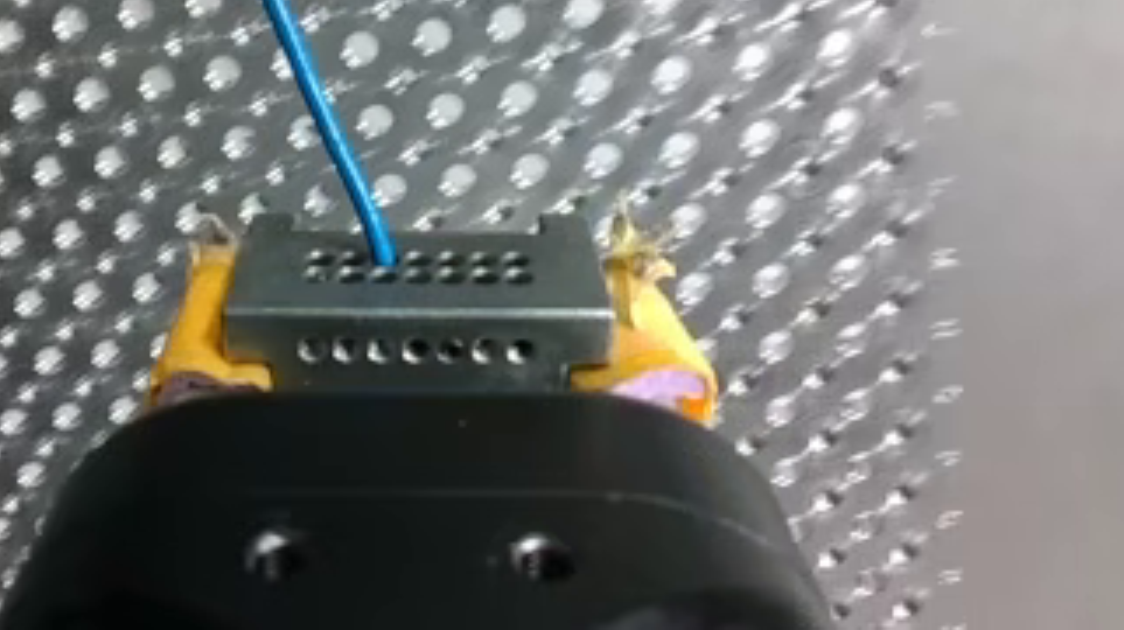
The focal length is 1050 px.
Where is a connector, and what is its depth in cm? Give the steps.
Location: (421, 323)
Edge pixels: (229, 302), (607, 302)
Span in pixels = 607 - 229 = 378 px
Real span ≈ 4.2 cm
Depth = focal length · real span / span in pixels = 1050 · 4.2 / 378 = 11.7 cm
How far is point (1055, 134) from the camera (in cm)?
25.9
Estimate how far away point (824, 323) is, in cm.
28.6
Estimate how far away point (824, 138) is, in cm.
26.9
